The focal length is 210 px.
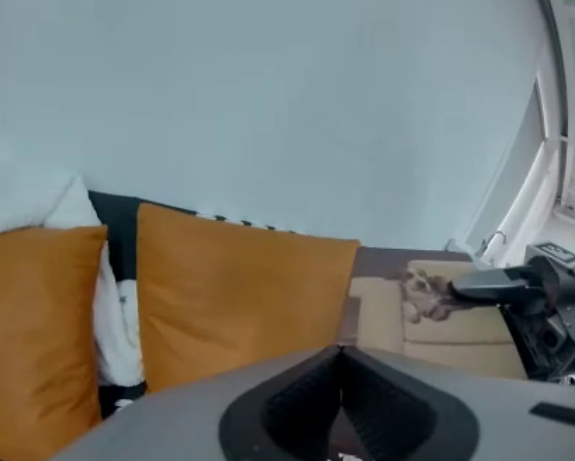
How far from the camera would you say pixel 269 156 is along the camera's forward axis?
0.51 meters

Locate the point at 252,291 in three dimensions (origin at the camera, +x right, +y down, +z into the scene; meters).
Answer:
(-0.068, 0.114, 0.394)

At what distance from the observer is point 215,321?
0.36 metres

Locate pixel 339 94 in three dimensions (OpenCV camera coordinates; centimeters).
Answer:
(12.2, -35.8, 49.6)

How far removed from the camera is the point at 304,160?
0.55 meters

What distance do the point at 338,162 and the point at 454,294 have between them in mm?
492

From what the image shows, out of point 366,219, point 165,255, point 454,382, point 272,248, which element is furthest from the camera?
point 366,219

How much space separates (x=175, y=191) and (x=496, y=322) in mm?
591

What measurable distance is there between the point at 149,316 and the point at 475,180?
4.636ft

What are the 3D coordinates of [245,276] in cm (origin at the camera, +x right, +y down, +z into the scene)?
(-8.0, 8.5, 39.8)

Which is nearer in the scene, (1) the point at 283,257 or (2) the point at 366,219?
(1) the point at 283,257

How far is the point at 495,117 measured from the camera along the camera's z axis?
70.3 centimetres

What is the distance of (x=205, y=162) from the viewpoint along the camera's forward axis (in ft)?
1.55

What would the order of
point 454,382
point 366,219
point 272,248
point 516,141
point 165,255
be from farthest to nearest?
point 516,141 → point 366,219 → point 272,248 → point 165,255 → point 454,382

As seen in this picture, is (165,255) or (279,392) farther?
(165,255)

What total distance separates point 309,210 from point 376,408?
56.4cm

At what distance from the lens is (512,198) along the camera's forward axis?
47.09 inches

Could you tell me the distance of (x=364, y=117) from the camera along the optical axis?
54.2cm

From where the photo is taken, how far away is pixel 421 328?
0.470 ft

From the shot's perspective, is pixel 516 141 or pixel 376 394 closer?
pixel 376 394

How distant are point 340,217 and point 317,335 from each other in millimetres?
379

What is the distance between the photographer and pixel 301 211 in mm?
605

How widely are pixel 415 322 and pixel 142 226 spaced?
0.44 m
